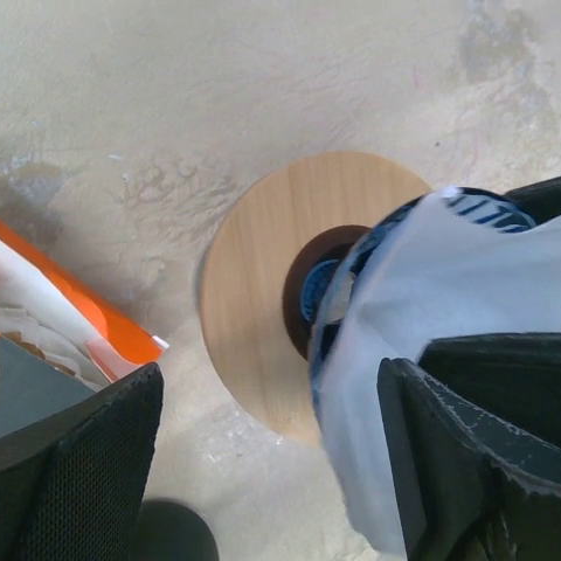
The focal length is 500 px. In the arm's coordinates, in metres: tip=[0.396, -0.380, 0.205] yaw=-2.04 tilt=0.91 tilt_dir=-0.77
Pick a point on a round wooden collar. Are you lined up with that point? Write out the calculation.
Round wooden collar: pixel (337, 189)
Going straight down, the gripper lands at: (242, 351)
Offset right in the picture ≈ 0.035 m
Offset up in the picture ≈ 0.063 m
Picture right, in the arm's axes = (cos(yaw), sin(yaw)) = (cos(-2.04), sin(-2.04)) = (-0.452, -0.892)
Picture up, in the arm's axes = (-sin(yaw), cos(yaw)) = (0.892, -0.452)
Move = offset right × picture right + offset up × picture up = 0.035 × (-0.452, -0.892) + 0.063 × (0.892, -0.452) = (0.040, -0.060) m
Target = tip + move = (0.396, -0.380) + (0.040, -0.060) = (0.436, -0.440) m
Length of the move = √(0.040² + (-0.060)²) = 0.072 m
Lined up (within 0.02 m)? 0.072 ≥ 0.02, so no
